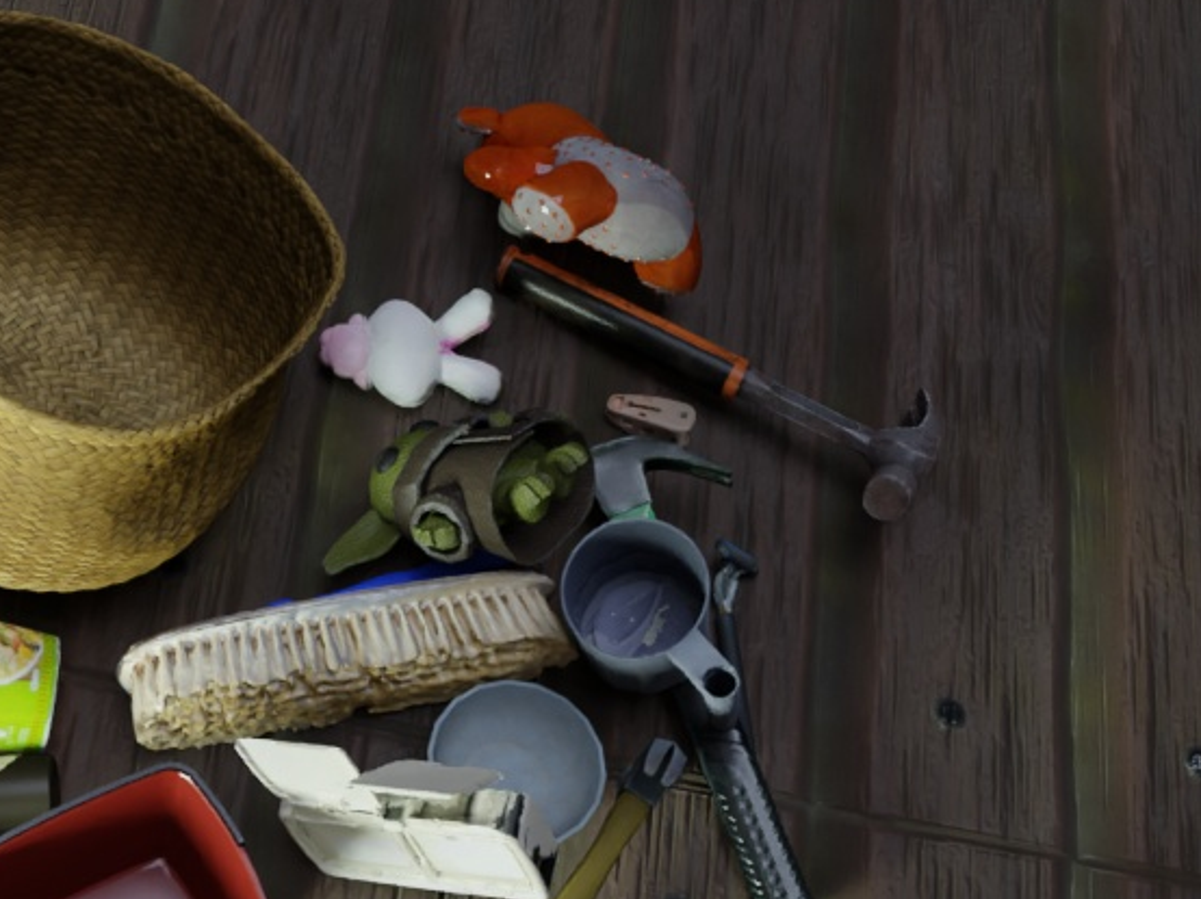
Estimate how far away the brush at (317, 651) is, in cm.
117.3
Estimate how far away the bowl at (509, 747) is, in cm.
118.0
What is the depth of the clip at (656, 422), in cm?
130.0
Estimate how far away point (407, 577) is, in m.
1.23
